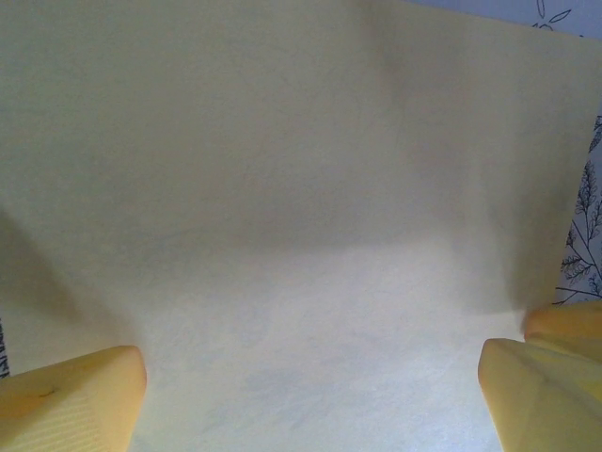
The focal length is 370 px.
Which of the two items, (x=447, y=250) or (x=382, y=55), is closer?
(x=382, y=55)

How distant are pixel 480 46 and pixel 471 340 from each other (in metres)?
0.109

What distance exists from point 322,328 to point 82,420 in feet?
0.225

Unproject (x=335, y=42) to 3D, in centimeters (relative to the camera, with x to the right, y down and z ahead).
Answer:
(0.8, -4.8, 9.6)

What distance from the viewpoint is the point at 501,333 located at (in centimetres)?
15.4

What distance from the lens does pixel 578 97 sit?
0.442ft

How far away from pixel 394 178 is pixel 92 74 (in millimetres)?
84

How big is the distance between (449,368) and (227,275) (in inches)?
4.00

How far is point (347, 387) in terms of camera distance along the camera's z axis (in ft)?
0.424

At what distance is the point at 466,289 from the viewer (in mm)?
139

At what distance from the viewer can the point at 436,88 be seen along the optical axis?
0.365 feet

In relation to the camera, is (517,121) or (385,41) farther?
(517,121)

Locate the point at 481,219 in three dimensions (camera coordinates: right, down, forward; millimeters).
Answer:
(64, -2, 132)

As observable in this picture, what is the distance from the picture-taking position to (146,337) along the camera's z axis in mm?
98

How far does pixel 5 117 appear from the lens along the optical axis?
0.247ft

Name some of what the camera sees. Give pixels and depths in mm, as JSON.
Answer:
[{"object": "sheet", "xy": [283, 188], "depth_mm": 102}]

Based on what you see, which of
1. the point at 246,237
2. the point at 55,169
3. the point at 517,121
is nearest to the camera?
the point at 55,169

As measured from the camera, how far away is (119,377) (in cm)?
8.4
